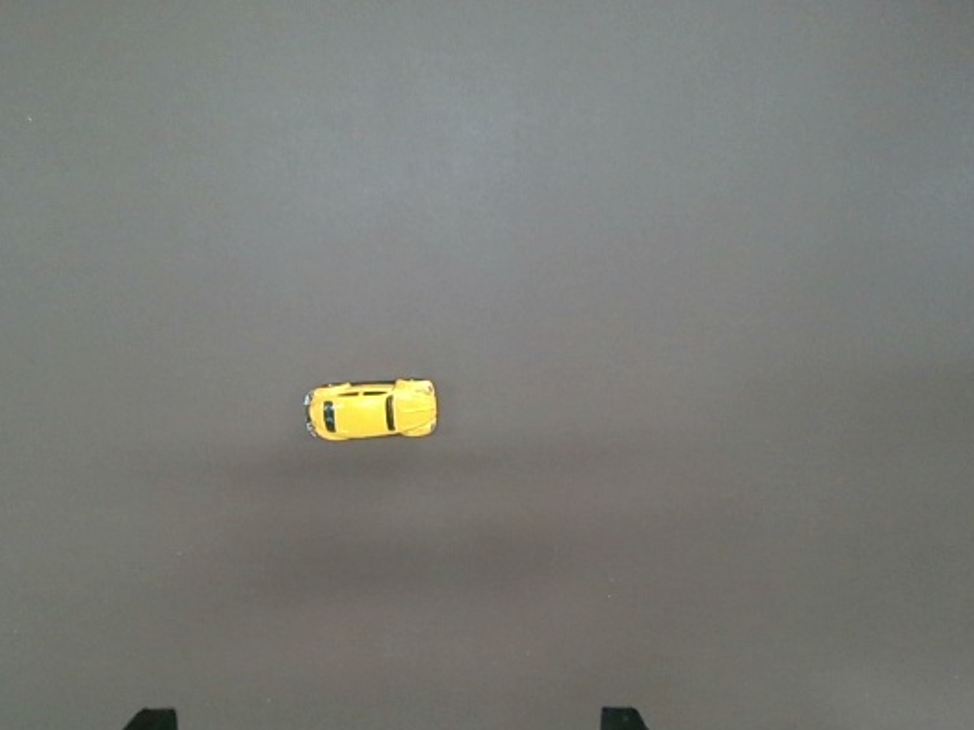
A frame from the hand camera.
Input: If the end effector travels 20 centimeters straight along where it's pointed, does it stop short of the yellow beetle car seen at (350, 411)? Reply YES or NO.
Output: YES
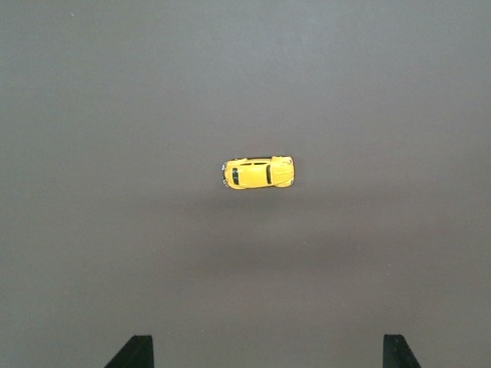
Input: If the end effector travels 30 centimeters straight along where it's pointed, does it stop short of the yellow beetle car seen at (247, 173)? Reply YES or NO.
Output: YES
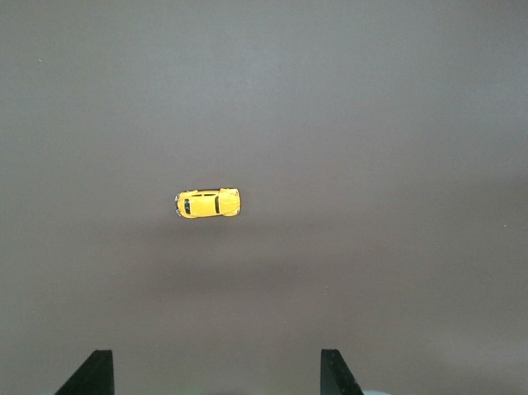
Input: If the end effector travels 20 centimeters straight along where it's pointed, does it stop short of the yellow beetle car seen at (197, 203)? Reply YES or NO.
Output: YES
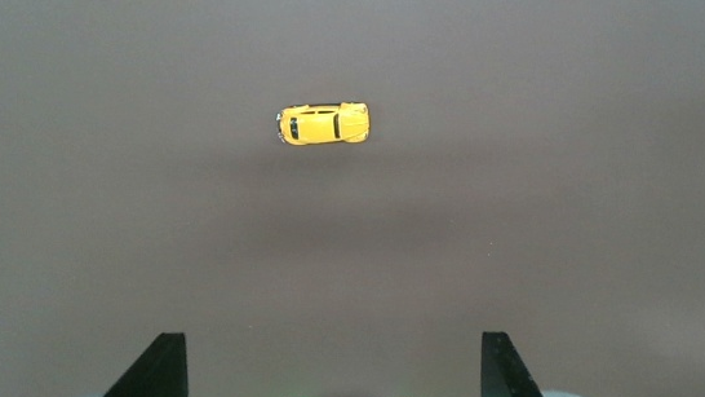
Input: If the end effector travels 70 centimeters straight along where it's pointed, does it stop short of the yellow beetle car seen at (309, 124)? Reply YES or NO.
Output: NO
